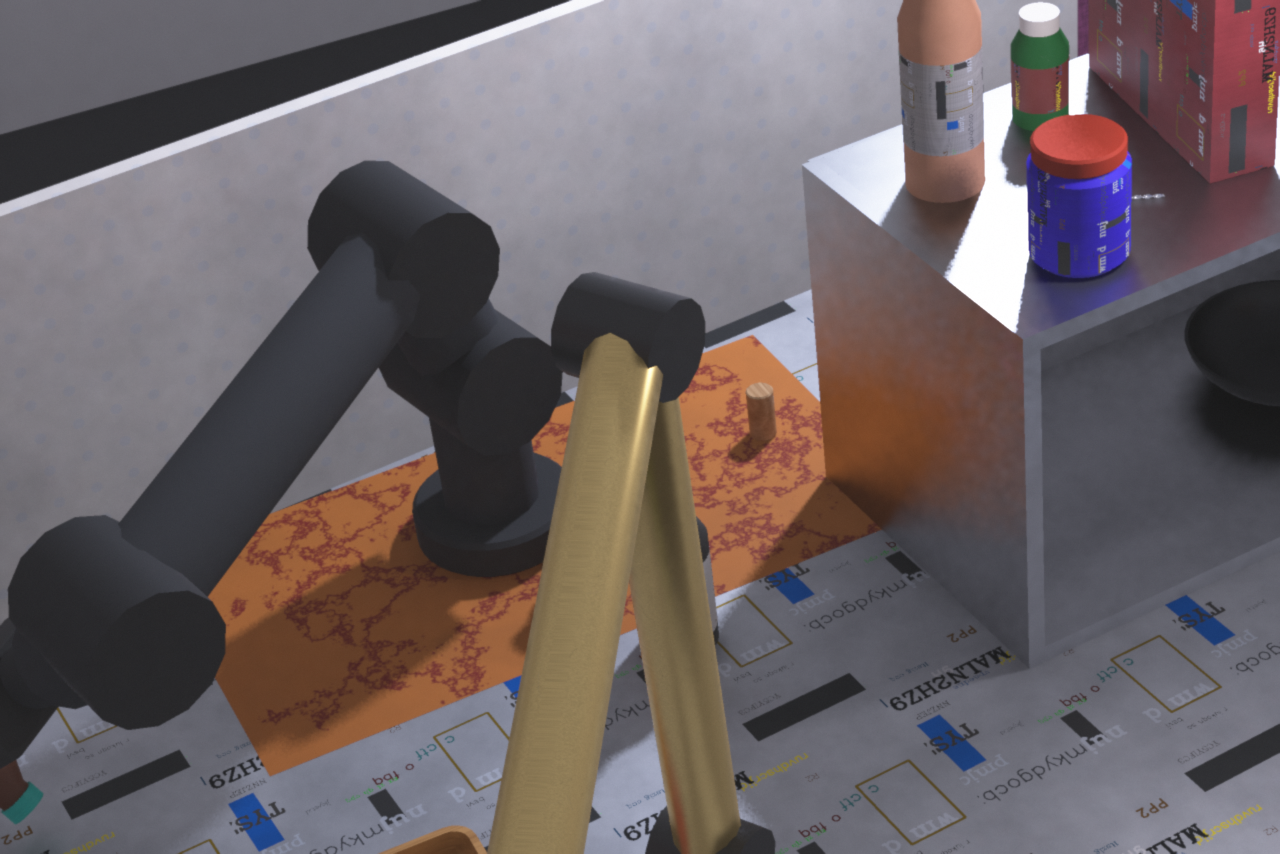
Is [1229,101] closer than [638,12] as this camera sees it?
Yes

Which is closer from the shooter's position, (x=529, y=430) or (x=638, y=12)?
(x=529, y=430)

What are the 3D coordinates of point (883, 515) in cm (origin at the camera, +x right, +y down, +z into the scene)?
(19.5, 7.1, 209.8)

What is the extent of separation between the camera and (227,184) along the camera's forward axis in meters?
2.420

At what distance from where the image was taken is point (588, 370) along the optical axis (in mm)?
1415

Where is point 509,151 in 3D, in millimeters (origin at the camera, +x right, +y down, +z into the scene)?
(-128, -270, 2563)

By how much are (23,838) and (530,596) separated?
1.426 feet

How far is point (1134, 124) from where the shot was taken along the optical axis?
199.3cm

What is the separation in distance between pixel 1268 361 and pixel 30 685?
1072 millimetres

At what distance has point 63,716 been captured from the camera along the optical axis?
2032 millimetres

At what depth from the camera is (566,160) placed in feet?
8.539

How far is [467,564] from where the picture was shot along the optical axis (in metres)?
2.105

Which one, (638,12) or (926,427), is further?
(638,12)

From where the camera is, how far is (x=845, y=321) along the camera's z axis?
79.85 inches

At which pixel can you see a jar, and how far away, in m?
[1079, 195], 1.788 m

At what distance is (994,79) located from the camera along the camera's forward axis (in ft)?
9.317

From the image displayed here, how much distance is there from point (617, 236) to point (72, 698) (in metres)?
1.080

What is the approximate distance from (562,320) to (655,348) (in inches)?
2.32
